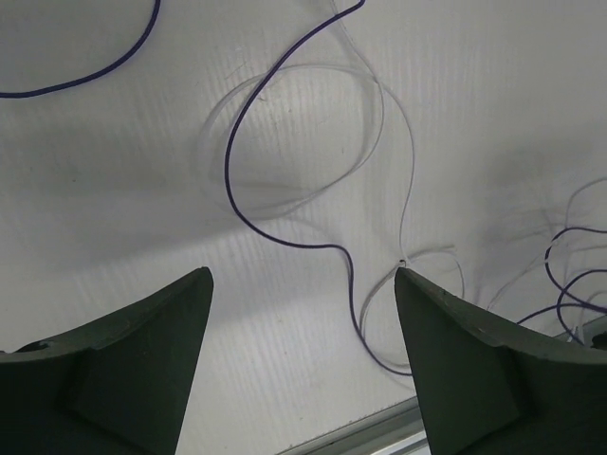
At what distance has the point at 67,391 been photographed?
0.206 feet

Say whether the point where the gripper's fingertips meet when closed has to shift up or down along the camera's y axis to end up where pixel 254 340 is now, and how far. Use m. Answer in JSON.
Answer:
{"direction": "down", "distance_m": 0.040}

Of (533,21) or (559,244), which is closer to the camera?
(533,21)

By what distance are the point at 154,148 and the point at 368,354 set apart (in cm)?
17.5

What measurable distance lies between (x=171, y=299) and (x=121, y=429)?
0.120 feet

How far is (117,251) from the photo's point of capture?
16.9 cm

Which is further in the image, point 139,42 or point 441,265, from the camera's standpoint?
point 441,265

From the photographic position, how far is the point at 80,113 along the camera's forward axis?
146mm

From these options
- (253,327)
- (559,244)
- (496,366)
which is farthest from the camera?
(559,244)

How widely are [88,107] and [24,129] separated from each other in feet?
0.082

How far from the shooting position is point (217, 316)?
0.195 m

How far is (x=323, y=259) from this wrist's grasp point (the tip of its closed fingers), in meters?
0.056

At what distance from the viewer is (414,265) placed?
0.223m

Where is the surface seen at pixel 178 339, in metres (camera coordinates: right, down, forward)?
(-0.035, 0.031, 0.113)

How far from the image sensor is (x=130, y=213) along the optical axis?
0.541 feet

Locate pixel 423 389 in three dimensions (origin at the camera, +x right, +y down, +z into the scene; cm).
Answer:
(4.1, 4.7, 11.3)

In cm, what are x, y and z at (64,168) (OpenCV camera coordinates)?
(-9.4, -2.9, 15.1)

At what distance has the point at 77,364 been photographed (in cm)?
6.5

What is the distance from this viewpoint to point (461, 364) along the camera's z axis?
8.5cm

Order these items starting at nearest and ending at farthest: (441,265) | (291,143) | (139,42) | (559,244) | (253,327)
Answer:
(139,42) < (291,143) < (253,327) < (441,265) < (559,244)

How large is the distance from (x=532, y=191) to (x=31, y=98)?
0.271m

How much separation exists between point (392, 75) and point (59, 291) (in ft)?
0.614

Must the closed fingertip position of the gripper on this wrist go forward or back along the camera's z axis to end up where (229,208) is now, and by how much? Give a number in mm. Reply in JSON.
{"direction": "forward", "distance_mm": 28}

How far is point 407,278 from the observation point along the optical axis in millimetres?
132

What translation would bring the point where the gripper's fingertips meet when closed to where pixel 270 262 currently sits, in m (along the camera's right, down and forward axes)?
(-0.010, -0.005, 0.044)

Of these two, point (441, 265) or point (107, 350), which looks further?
point (441, 265)

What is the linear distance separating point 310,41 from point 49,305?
168 mm
